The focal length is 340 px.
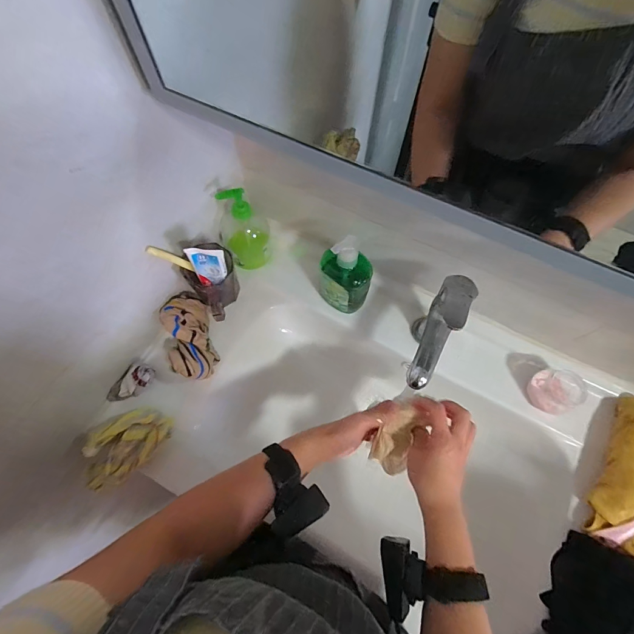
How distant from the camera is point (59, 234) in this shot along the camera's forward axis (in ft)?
1.119

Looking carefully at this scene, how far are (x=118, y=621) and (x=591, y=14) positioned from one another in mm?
695

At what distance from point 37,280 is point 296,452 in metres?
0.343

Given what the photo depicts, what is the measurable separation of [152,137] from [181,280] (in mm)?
230

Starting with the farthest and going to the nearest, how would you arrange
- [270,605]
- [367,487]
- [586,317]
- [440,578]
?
[367,487] → [586,317] → [440,578] → [270,605]

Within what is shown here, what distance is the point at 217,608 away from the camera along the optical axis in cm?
19.4

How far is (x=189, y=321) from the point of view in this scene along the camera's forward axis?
1.757ft

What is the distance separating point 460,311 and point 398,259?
20.5cm

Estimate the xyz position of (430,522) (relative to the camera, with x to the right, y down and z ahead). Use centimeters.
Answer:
(12.9, 23.4, 38.5)

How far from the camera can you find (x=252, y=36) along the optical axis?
18.49 inches

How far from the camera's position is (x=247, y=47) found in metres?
0.470

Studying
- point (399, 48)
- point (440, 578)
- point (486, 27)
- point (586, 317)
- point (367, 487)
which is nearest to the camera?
point (440, 578)

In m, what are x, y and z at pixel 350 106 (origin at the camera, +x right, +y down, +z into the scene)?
(0.092, -0.570, 0.919)

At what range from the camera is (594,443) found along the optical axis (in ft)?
1.685

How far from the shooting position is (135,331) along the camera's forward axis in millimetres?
520

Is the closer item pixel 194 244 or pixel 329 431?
pixel 329 431

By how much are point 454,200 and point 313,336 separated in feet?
1.125

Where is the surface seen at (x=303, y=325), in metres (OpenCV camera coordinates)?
(-0.026, 0.017, 0.644)

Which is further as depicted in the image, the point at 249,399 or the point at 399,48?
the point at 399,48

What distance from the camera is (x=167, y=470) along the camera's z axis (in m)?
0.516

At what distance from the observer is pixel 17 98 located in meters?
0.272

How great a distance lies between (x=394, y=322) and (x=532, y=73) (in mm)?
389
